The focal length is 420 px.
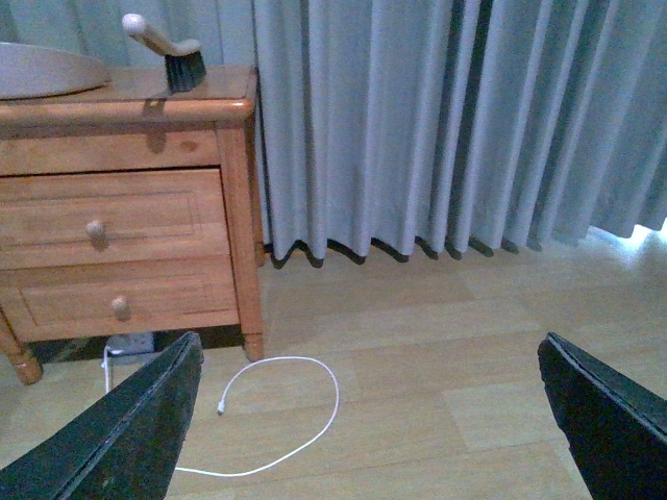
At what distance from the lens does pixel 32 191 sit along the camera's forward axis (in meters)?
0.593

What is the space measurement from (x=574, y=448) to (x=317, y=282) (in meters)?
1.036

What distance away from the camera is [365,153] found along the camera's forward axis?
0.943 m

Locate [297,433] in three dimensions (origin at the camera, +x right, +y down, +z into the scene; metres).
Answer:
(-0.062, 0.312, 0.717)

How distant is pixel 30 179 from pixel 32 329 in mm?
284

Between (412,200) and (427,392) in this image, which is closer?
(427,392)

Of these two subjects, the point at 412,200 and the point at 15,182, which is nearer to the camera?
the point at 15,182

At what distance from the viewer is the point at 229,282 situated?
0.709 metres

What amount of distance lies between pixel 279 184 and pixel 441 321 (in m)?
0.503

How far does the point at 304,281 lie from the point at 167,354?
1.036 meters

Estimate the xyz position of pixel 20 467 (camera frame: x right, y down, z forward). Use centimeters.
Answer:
(-4.7, 3.2, 6.2)

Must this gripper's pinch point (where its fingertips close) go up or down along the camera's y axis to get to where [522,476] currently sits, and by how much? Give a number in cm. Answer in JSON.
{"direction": "down", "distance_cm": 33.3}

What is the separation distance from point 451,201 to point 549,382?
39.71 inches

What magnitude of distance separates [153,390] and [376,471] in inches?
26.70

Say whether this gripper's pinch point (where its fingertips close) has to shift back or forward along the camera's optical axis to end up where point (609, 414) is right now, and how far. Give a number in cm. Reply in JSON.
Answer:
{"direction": "back", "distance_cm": 2.3}

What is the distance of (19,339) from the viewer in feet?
2.374

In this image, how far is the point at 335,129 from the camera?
93.2 centimetres

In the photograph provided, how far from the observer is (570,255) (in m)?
1.215

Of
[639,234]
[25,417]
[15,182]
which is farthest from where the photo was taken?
[639,234]

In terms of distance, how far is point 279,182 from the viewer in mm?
967

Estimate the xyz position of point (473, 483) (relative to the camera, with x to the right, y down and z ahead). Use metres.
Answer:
(0.220, 0.361, 0.646)

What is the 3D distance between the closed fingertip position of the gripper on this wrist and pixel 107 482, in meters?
0.058

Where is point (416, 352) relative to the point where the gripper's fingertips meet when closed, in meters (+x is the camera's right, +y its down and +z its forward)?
(0.174, 0.193, 0.807)

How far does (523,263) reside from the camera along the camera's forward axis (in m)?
1.188

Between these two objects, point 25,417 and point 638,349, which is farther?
point 638,349

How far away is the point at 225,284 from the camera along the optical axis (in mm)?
711

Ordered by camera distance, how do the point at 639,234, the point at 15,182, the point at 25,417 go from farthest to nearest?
the point at 639,234, the point at 25,417, the point at 15,182
